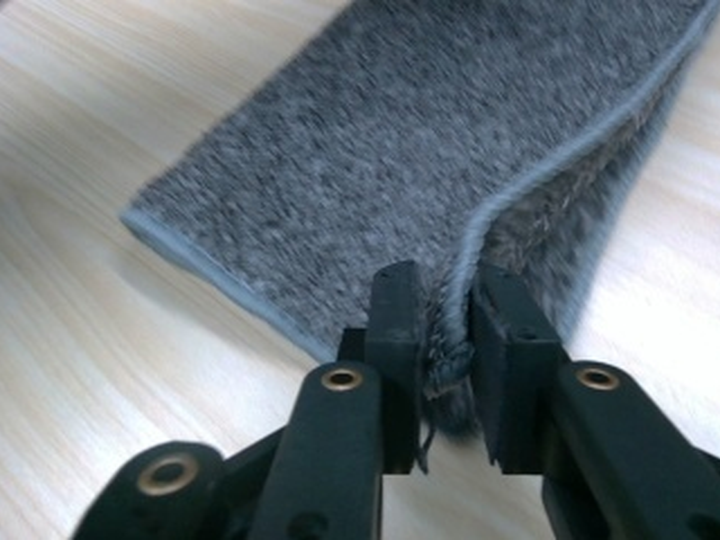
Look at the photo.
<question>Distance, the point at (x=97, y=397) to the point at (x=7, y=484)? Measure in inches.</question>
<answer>1.1 inches</answer>
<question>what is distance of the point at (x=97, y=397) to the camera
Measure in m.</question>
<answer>0.141 meters</answer>
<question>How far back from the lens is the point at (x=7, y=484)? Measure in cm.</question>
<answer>13.3 centimeters</answer>
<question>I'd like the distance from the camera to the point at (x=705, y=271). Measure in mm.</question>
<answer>130 millimeters</answer>
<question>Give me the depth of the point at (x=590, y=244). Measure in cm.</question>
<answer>13.1 centimeters</answer>
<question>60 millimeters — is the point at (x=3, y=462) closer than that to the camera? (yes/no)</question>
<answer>No</answer>
